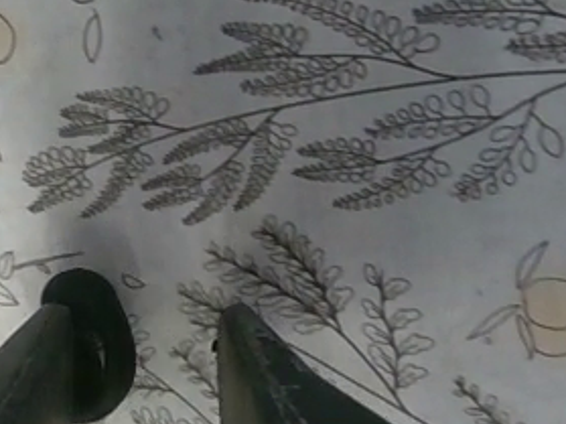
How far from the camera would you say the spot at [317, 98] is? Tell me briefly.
About 13.5 cm.
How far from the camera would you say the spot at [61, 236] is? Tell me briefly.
About 15.4 cm.
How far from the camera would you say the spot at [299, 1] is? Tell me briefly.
About 13.1 cm.
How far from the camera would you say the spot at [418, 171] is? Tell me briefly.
About 13.6 cm.
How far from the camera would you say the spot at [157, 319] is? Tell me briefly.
About 15.6 cm.
